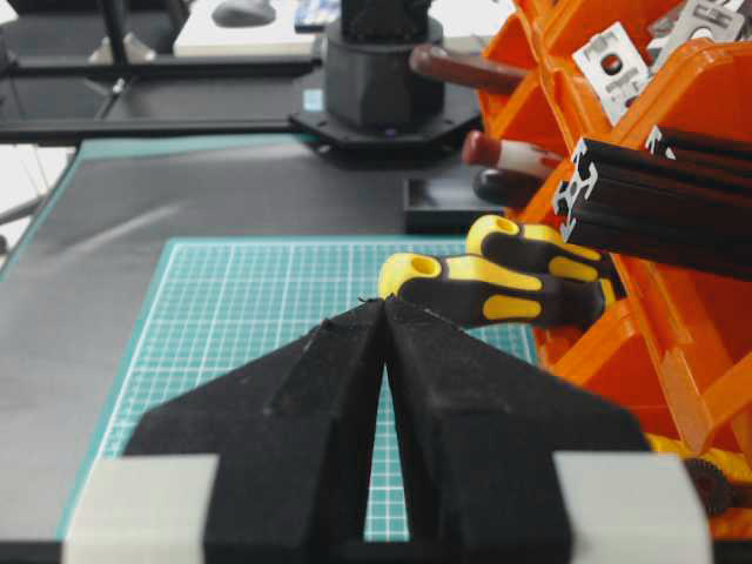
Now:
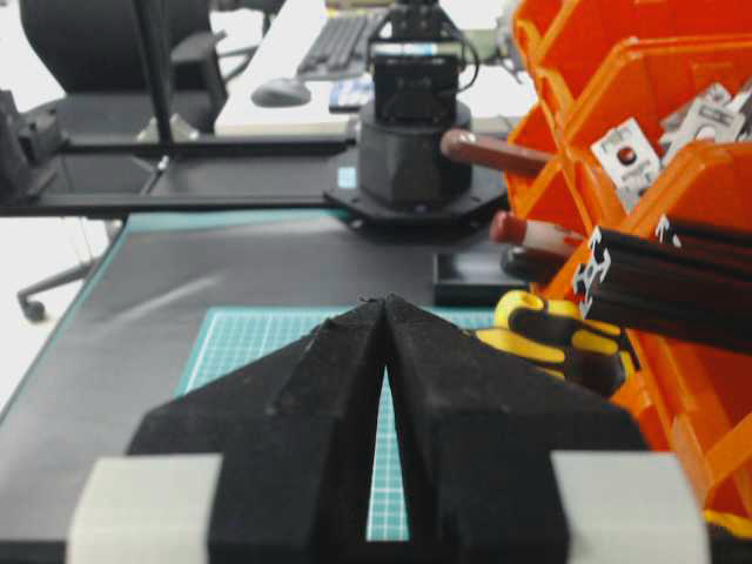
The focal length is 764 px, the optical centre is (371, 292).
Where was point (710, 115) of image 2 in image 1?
[705, 16]
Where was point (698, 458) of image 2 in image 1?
[694, 396]
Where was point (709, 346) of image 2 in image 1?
[704, 271]
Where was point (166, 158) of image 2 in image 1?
[121, 80]
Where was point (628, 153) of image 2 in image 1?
[613, 61]
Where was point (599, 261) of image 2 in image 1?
[584, 176]
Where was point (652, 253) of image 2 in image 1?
[643, 167]
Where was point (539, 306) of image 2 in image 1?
[515, 230]
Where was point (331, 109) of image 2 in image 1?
[297, 28]
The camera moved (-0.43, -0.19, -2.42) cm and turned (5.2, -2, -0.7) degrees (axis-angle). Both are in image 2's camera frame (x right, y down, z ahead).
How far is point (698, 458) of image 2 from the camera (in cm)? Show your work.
Same point in image 1: (694, 396)
Lens distortion: small
Without the rotation = (694, 396) rotated by (-5.2, 2, 0.7) degrees = (730, 474)
Disparity in x = 730 - 698 = 32 px
Pixels from centre = 730 - 371 = 359 px
Depth = (focal length × move right - pixels from centre × move ahead) / disparity = (764 × (-0.43) - 359 × (-2.42)) / 32 = (-328.52 - (-868.78)) / 32 = 540.26 / 32 = 16.9 cm
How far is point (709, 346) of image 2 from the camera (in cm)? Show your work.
Same point in image 1: (704, 271)
Lens distortion: small
Without the rotation = (704, 271) rotated by (-5.2, 2, 0.7) degrees = (737, 345)
Disparity in x = 737 - 709 = 28 px
Pixels from centre = 737 - 371 = 366 px
Depth = (focal length × move right - pixels from centre × move ahead) / disparity = (764 × (-0.43) - 366 × (-2.42)) / 28 = (-328.52 - (-885.72)) / 28 = 557.2 / 28 = 19.9 cm
